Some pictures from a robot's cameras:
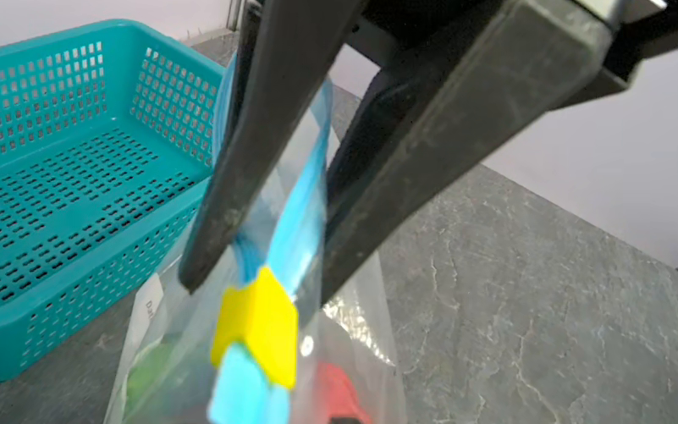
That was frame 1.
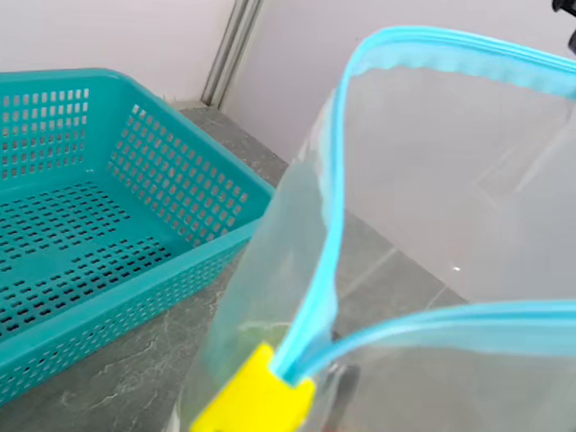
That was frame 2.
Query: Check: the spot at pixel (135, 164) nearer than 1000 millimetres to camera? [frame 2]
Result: yes
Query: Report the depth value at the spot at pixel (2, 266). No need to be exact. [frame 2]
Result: 440 millimetres
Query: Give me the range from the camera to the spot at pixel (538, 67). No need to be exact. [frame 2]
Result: 210 millimetres
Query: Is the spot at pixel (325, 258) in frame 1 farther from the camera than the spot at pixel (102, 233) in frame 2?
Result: no
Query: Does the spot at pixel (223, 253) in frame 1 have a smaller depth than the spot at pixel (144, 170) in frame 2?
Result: yes
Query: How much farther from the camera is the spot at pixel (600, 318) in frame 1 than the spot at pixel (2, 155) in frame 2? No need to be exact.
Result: 138 millimetres
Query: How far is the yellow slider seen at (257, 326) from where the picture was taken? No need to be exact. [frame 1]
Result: 91 millimetres
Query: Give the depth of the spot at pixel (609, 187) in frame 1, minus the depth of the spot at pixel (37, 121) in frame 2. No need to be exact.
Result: 281 millimetres
